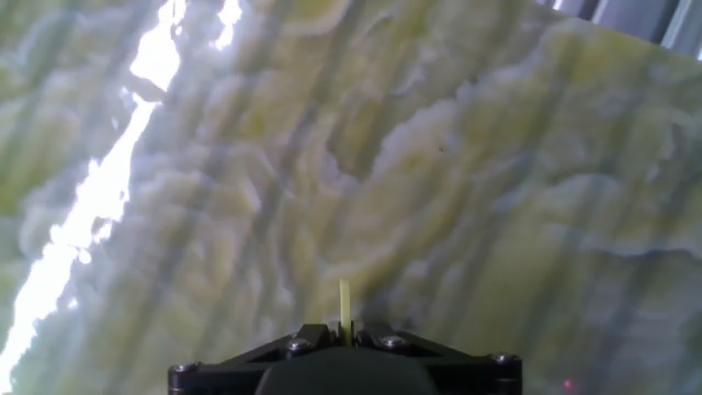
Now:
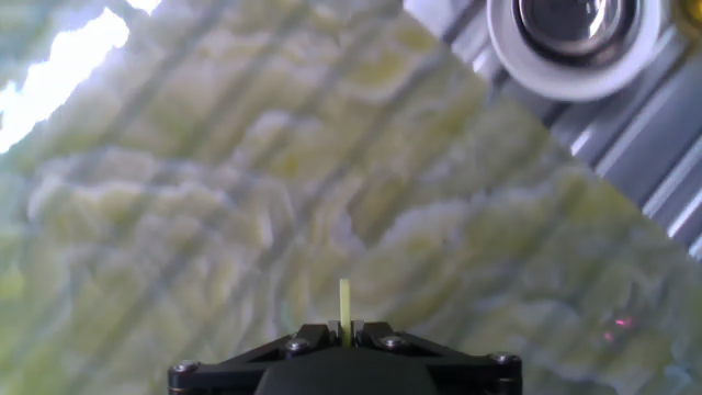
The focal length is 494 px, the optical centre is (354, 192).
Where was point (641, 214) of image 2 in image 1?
[658, 48]
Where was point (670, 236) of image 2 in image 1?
[700, 60]
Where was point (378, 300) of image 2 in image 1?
[389, 234]
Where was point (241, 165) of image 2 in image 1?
[209, 139]
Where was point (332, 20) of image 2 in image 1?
out of view
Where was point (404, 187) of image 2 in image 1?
[380, 106]
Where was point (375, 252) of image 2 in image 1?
[371, 184]
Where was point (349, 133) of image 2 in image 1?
[307, 70]
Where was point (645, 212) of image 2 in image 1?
[663, 44]
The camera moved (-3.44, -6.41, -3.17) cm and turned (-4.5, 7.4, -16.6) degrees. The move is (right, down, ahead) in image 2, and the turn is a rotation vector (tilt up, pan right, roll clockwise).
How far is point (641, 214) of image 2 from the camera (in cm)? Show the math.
Match in image 1: (658, 48)
Lens distortion: small
Without the rotation = (658, 48) rotated by (4.5, -7.4, 16.6) degrees = (613, 97)
Parallax in y = 97 - 214 = -117 px
Pixels from centre = 97 - 192 = -95 px
Depth = (focal length * move down - pixels from centre * move ahead) / parallax = (494 * (-6.41) - (-95) * (-3.17)) / (-117) = (-3166.54 - 301.15) / (-117) = -3467.69 / (-117) = 29.6 cm
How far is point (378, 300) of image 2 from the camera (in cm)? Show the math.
Match in image 1: (389, 234)
Lens distortion: small
Without the rotation = (389, 234) rotated by (4.5, -7.4, 16.6) degrees = (318, 195)
Parallax in y = 195 - 300 = -105 px
Pixels from centre = 195 - 192 = 3 px
Depth = (focal length * move down - pixels from centre * move ahead) / parallax = (494 * (-6.41) - 3 * (-3.17)) / (-105) = (-3166.54 - (-9.51)) / (-105) = -3157.03 / (-105) = 30.1 cm
